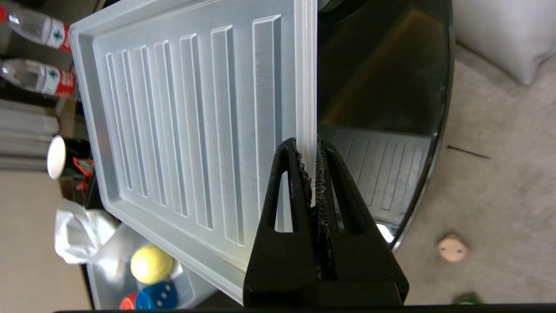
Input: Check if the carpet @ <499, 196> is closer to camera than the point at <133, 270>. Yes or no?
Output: No.
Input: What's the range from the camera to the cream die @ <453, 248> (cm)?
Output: In camera coordinates, the cream die @ <453, 248> has a depth of 57.8cm.
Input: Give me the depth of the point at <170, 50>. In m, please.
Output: The point at <170, 50> is at a depth of 0.212m.
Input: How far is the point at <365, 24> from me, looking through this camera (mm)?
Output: The distance between the lens and the point at <365, 24> is 327mm.
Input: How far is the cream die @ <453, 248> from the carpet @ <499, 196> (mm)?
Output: The distance separating the cream die @ <453, 248> and the carpet @ <499, 196> is roughly 139mm.
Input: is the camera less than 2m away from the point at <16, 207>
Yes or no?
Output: Yes.
